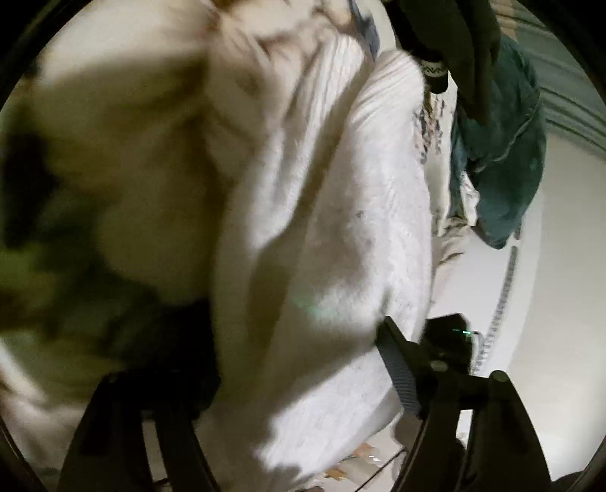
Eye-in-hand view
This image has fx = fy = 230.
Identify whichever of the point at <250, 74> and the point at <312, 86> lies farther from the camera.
The point at <312, 86>.
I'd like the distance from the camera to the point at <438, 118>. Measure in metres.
0.278m.
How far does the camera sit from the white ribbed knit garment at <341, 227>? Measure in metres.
0.091m.
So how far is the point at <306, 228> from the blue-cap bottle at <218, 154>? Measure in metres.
No blue-cap bottle in this image.
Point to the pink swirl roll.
Not in view.
